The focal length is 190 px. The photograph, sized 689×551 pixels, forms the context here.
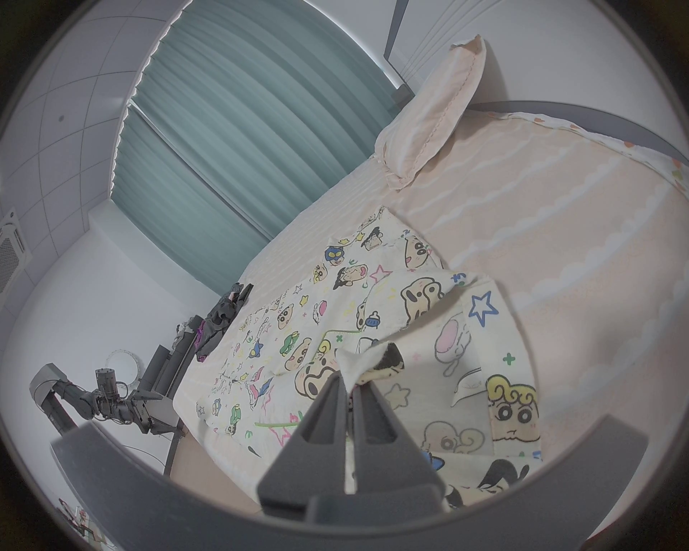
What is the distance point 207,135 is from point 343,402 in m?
2.122

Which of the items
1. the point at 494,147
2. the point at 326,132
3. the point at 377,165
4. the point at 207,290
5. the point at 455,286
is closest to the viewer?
the point at 455,286

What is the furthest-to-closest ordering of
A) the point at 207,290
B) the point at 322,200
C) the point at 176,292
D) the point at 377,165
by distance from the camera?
1. the point at 207,290
2. the point at 176,292
3. the point at 322,200
4. the point at 377,165

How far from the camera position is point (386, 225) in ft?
0.925

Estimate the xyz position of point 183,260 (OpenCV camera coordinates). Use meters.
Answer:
(-2.291, -0.210, 2.130)

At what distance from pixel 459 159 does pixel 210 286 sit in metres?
3.100

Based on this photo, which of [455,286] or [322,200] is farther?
[322,200]

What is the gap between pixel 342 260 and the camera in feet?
1.093

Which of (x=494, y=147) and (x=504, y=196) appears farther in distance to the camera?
(x=494, y=147)

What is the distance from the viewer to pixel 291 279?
1.620 feet

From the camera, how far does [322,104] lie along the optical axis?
1089 millimetres

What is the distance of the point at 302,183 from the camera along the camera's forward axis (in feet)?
4.909

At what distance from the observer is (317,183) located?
1.497m

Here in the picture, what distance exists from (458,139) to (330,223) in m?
0.435

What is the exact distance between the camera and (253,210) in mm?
1675

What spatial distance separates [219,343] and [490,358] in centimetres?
89.6

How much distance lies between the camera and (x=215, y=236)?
1.864 m

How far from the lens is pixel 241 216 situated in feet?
5.626

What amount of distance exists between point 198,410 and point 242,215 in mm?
1812

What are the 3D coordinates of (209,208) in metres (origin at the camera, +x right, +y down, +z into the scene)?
(-1.446, -0.722, 1.649)

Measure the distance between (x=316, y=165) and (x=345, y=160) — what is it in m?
0.239

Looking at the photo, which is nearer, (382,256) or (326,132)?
(382,256)

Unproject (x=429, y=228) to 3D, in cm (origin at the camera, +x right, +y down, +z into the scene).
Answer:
(12.0, -6.6, 24.3)
